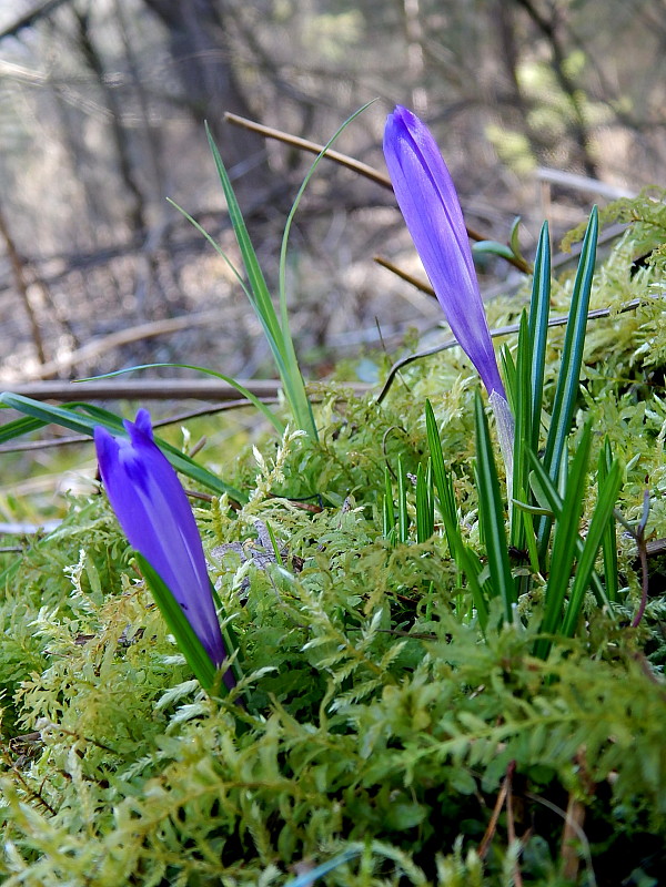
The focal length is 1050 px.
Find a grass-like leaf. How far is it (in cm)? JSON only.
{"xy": [571, 353], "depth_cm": 17.9}
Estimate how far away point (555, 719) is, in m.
0.137
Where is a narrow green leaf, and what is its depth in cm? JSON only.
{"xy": [289, 345], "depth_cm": 22.8}
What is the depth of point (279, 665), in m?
0.170
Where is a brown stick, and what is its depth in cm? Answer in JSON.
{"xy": [329, 155], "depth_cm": 25.0}
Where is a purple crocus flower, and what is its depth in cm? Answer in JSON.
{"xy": [440, 236], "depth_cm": 17.0}
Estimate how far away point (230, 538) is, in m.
0.201
